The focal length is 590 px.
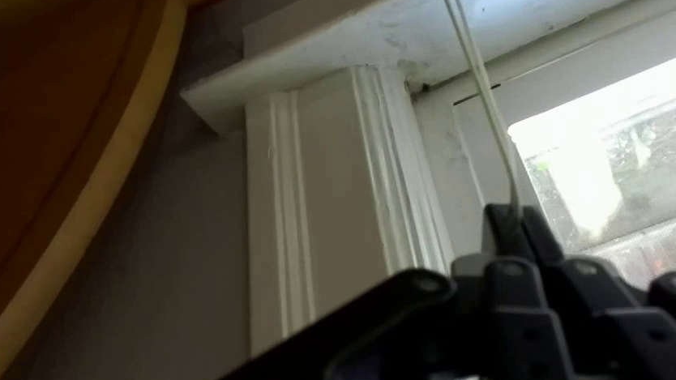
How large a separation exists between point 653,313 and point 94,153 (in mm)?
298

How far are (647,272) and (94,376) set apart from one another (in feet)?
1.080

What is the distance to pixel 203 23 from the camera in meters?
0.512

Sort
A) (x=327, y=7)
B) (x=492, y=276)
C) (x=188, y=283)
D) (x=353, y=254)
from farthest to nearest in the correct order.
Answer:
(x=327, y=7), (x=188, y=283), (x=353, y=254), (x=492, y=276)

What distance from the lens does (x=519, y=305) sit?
10.7 centimetres

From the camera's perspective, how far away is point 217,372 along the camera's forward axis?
1.101 ft

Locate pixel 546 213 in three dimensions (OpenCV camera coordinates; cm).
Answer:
(12.7, 1.4, 35.1)

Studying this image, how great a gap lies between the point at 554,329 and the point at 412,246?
0.220m

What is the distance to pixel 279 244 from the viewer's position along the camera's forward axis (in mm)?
336

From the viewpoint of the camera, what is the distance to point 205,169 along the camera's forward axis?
1.409 ft

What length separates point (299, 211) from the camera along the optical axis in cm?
35.0

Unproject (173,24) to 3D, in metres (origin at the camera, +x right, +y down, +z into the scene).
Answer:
(-0.103, -0.105, 0.388)

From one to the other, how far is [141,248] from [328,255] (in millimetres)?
156

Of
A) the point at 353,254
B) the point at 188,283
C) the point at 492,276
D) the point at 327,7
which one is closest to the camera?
the point at 492,276

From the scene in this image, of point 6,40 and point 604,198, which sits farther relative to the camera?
point 6,40

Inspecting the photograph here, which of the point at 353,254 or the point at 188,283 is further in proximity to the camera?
the point at 188,283

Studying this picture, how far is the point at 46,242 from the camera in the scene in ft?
1.008

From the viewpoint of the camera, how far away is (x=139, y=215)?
1.430 ft

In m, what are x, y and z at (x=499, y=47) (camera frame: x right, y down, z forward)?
(0.113, -0.099, 0.403)

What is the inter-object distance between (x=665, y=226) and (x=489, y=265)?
255 millimetres

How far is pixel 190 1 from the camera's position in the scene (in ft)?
1.450

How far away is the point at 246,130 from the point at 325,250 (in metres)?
0.141

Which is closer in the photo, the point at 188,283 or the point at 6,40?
the point at 188,283
